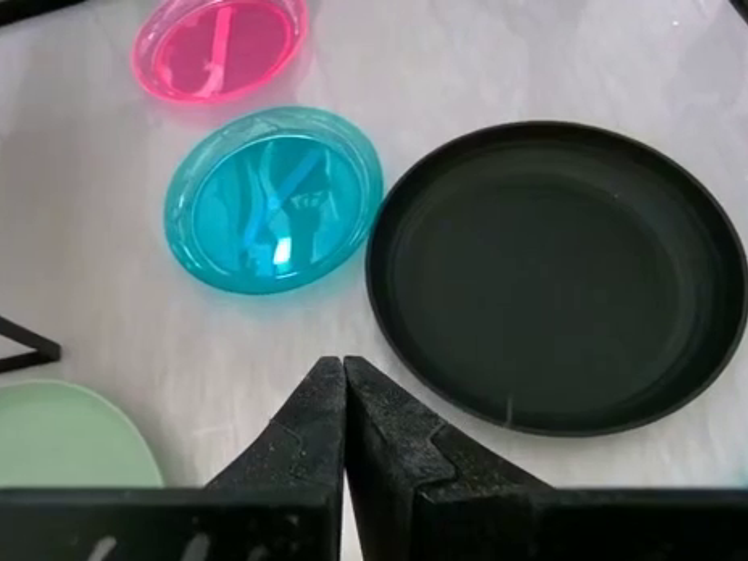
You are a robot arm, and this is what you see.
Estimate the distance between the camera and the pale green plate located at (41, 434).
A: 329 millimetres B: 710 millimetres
A
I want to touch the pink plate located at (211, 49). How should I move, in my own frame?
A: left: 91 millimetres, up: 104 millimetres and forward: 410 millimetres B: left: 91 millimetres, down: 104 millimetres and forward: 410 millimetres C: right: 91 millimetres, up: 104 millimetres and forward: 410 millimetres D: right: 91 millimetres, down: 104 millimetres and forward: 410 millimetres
A
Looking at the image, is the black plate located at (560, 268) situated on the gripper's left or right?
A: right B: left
A
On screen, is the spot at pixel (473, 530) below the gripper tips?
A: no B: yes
B
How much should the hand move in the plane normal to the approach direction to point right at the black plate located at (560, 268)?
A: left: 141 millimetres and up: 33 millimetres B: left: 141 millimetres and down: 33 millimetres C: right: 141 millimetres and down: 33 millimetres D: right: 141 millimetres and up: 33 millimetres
C
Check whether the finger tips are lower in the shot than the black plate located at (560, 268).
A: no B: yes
B
